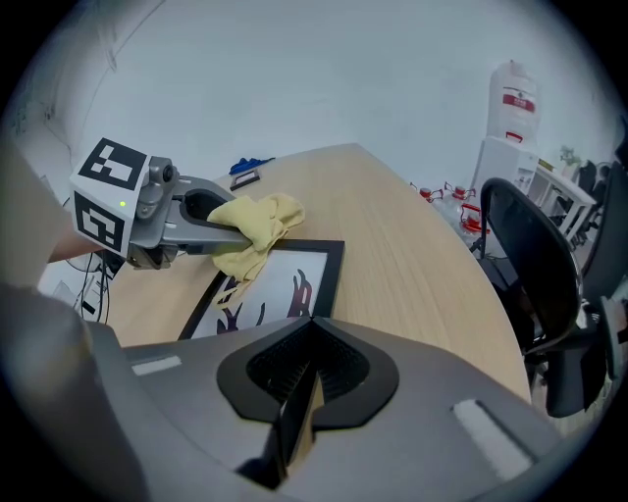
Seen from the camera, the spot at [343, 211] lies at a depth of 235 millimeters.
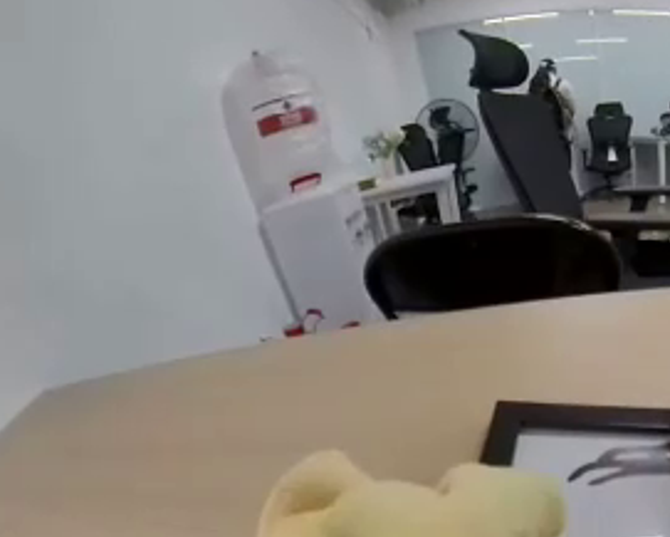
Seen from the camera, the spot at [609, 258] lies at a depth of 452 millimeters.
